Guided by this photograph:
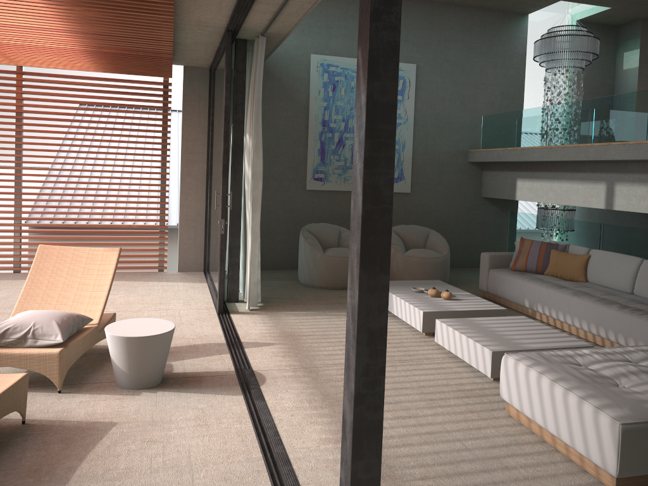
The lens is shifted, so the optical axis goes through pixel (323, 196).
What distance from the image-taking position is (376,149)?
2.03 metres

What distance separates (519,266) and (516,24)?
4.66 meters

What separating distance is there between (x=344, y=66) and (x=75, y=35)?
416cm

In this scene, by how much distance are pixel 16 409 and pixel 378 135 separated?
265cm

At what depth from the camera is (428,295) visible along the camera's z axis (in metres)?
5.95

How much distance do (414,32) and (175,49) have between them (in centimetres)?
392

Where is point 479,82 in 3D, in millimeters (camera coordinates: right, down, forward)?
(2569, -1877, 9249)

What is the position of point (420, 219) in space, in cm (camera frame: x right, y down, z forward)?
(157, 39, 909)

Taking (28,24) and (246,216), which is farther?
(246,216)

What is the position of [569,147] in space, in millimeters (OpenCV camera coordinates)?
(3032, -597, 6915)

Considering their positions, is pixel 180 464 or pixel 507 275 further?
pixel 507 275

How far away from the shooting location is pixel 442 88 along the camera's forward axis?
9.08 meters

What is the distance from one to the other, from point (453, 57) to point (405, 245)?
3314mm

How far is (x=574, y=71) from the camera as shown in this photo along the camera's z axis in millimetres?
8980

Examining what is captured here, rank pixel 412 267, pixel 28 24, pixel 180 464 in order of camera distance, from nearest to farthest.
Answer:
pixel 180 464 < pixel 28 24 < pixel 412 267

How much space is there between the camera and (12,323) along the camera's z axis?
12.5 ft

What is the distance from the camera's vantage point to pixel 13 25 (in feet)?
17.2

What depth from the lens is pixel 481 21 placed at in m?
9.20

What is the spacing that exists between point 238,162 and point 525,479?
4.34 m

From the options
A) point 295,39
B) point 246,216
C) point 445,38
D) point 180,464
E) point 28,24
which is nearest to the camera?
point 180,464

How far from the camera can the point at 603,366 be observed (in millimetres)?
3407

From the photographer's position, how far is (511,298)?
6.44 meters

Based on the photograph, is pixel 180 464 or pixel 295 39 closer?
pixel 180 464
